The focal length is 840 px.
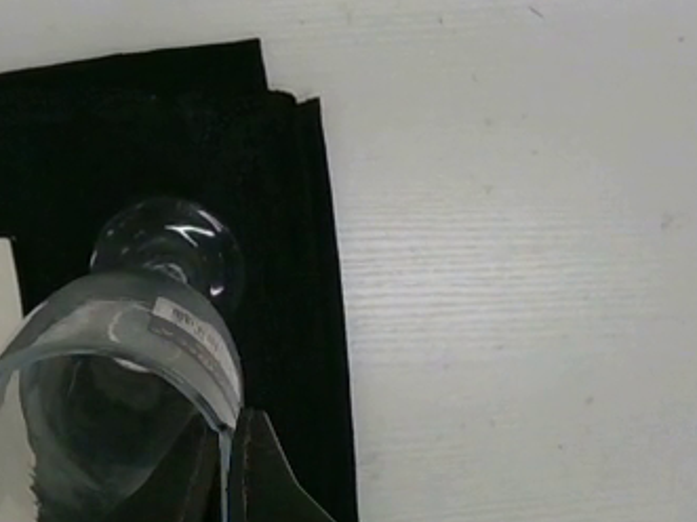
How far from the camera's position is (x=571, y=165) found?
0.413 m

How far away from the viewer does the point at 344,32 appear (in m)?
0.402

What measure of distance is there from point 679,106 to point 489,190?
0.337 feet

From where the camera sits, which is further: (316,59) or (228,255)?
(316,59)

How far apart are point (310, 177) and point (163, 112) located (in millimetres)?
73

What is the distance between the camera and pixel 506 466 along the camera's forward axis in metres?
0.392

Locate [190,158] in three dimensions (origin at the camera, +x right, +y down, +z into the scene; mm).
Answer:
(-71, -46, 374)

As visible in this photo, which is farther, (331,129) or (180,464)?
(331,129)

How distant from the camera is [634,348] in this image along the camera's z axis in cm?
40.8

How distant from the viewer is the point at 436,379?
1.285 ft

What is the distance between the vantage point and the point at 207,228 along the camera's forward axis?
368 millimetres

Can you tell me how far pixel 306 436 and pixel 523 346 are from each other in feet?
0.367

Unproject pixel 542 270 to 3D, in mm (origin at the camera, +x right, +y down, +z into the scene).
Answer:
(90, 5, 405)

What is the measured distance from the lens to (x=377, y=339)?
0.389 meters

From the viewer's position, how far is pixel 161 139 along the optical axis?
1.226ft

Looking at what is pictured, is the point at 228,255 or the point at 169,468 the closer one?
the point at 169,468

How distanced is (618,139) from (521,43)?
0.066m
